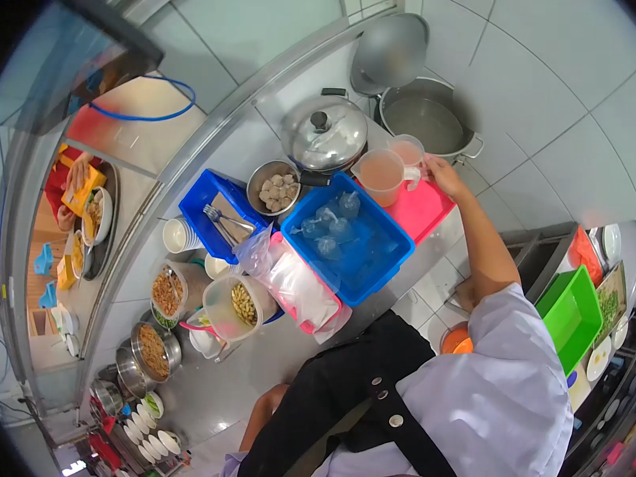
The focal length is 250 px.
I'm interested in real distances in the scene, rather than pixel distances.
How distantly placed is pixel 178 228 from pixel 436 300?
1458mm

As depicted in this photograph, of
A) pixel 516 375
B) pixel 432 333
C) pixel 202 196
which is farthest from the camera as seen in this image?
pixel 432 333

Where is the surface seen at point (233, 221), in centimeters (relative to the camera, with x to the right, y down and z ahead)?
(-24.7, -5.0, 68.2)

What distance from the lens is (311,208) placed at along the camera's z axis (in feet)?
2.316

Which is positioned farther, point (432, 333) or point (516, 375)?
point (432, 333)

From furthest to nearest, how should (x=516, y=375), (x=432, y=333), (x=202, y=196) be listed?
(x=432, y=333) → (x=202, y=196) → (x=516, y=375)

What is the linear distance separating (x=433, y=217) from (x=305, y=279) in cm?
41.6

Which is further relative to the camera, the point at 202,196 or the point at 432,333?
the point at 432,333

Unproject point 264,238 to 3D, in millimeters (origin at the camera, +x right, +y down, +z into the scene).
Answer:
(-140, -1, 629)

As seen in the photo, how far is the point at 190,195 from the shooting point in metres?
0.596

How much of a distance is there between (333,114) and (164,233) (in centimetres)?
59.1

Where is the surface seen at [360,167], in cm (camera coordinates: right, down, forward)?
(10.4, -17.6, 57.9)

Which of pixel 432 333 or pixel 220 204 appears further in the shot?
pixel 432 333

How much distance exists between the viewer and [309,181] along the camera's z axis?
63.4cm

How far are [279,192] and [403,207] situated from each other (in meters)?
0.383

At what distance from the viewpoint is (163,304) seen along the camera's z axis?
64.8 centimetres

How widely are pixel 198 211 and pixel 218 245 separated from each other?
0.127 metres

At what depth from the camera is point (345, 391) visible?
29.1 cm

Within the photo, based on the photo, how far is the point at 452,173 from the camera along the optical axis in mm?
517

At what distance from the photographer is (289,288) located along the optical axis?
65.9 cm

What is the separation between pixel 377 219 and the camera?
698mm

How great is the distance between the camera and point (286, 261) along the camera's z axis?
0.684 meters

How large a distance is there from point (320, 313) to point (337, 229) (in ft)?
0.754
